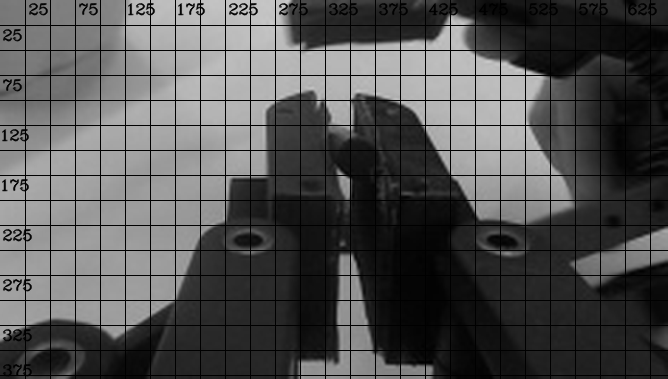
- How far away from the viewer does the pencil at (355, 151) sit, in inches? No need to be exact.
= 4
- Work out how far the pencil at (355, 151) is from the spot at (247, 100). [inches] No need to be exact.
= 8
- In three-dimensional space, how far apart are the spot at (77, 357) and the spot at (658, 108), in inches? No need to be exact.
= 6
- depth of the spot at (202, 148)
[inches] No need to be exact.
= 10
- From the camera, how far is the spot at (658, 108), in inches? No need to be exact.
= 6
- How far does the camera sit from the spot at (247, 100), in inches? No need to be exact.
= 11
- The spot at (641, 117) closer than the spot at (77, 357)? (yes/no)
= no
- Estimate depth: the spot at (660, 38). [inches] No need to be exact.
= 6
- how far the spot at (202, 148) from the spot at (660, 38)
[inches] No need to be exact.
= 7
